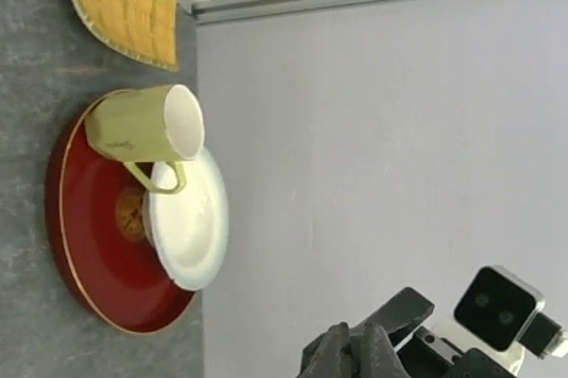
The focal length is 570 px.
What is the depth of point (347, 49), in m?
0.870
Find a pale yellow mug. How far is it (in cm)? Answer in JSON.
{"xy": [147, 125], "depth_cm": 60.3}
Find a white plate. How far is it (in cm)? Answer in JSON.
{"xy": [186, 222], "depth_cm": 80.7}
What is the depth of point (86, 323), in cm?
64.0
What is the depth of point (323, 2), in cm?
86.4
